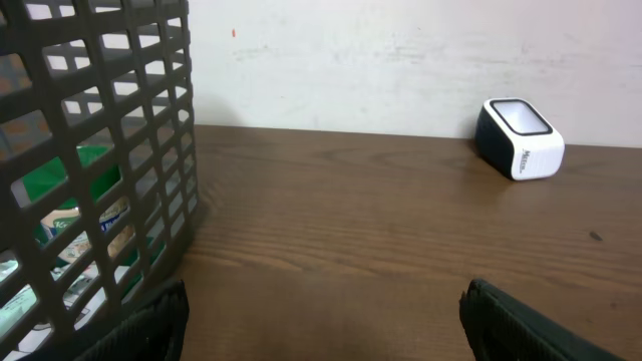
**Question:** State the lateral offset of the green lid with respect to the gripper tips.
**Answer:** left by 20.4 centimeters

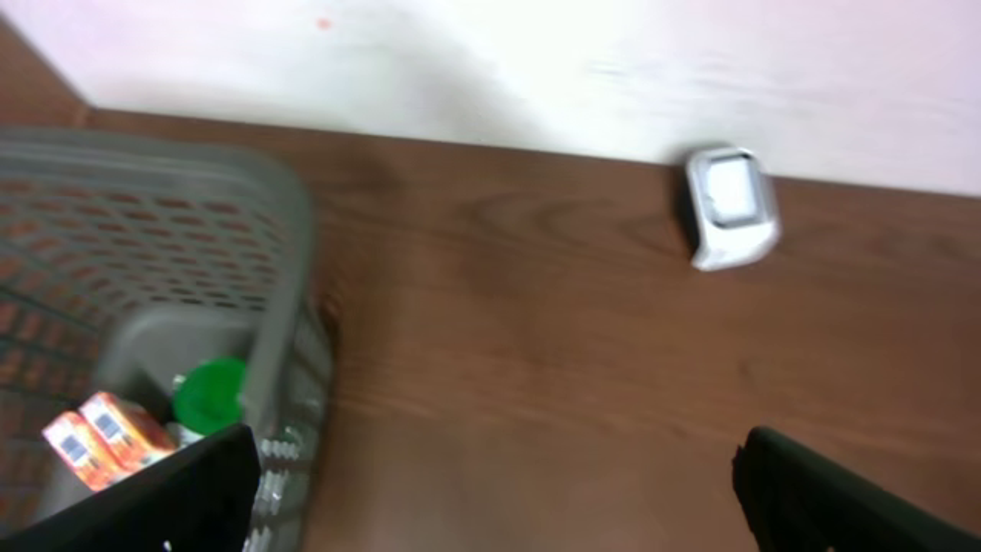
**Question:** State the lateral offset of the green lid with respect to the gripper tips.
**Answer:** left by 24.0 centimeters

